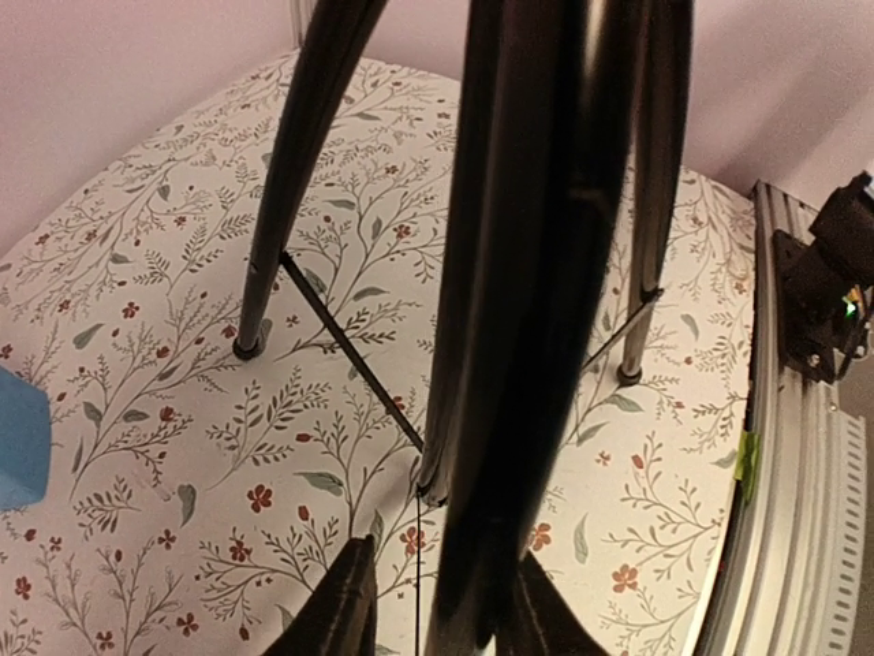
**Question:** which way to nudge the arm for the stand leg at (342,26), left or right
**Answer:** left

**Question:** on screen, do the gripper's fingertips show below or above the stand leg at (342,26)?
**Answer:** below

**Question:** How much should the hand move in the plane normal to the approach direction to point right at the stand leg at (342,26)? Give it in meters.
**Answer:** 0.018 left, 0.105 up

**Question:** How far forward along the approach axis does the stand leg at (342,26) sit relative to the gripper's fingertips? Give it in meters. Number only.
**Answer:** 0.031

